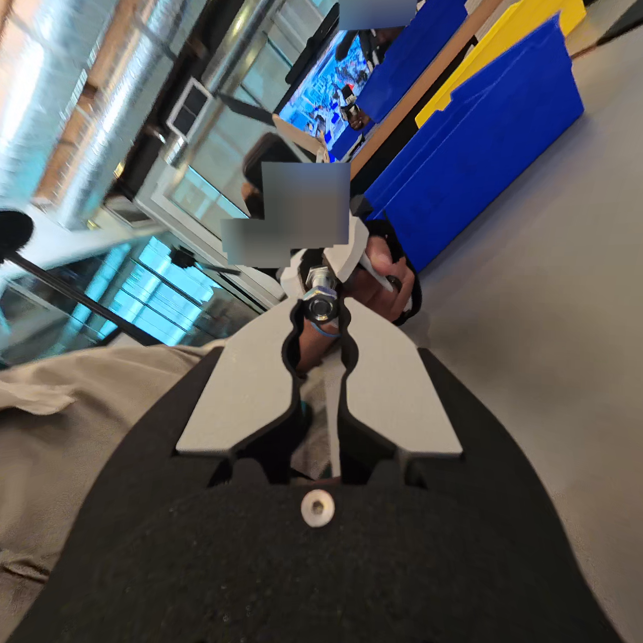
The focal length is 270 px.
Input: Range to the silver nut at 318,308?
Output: approx. 0.128 metres
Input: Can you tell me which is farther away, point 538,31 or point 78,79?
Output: point 78,79
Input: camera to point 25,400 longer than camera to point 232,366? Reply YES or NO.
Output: YES
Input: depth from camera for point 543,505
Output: approx. 0.054 metres
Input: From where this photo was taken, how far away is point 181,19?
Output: approx. 2.410 metres
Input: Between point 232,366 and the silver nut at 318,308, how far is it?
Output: approx. 0.054 metres
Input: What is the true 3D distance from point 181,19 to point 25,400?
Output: approx. 3.641 metres
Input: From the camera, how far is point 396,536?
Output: approx. 0.046 metres
